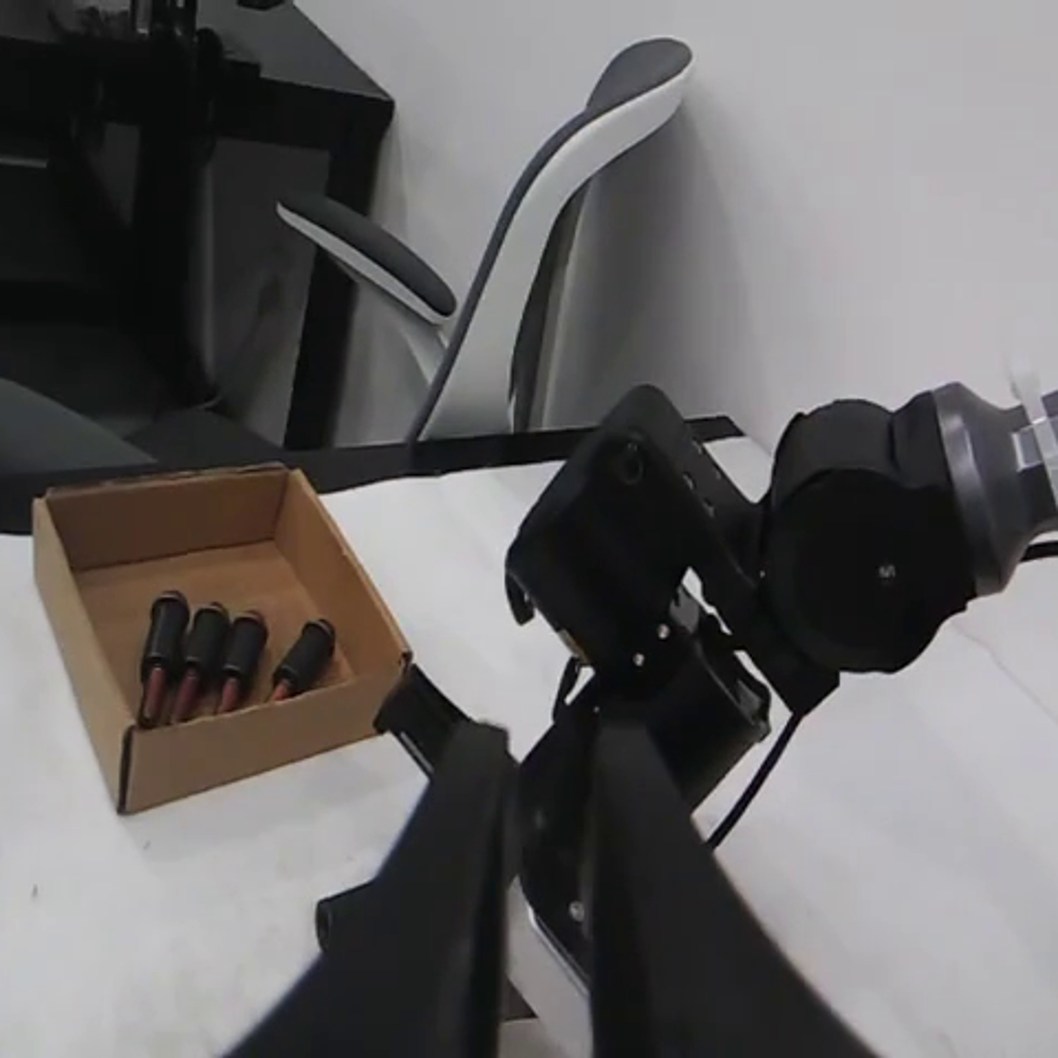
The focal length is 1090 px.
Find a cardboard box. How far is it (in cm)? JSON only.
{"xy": [234, 538], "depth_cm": 57.5}
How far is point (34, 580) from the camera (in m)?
0.508
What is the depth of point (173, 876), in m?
0.393
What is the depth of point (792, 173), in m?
0.769
